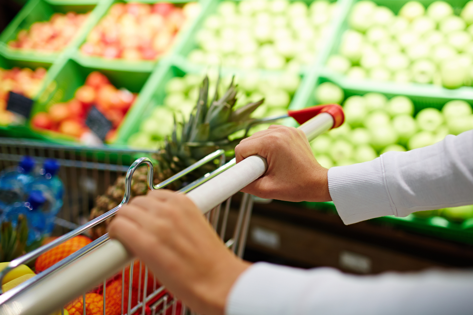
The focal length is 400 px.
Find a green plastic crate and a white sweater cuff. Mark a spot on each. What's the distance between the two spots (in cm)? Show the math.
Green plastic crate: pixel (159, 92), depth ≈ 109.1 cm
White sweater cuff: pixel (360, 191), depth ≈ 46.7 cm
Gap across the image ≈ 42.1 cm
Depth gap = 109.1 − 46.7 = 62.4 cm
Distance = √(gap across the image² + depth gap²) = √(42.1² + 62.4²) = 75.3 cm
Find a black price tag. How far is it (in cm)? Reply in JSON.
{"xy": [98, 123], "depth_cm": 87.8}
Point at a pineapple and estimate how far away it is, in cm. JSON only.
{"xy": [185, 147], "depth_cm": 56.6}
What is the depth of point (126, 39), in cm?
129.5
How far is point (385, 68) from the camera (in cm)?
96.6
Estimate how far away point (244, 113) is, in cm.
58.6
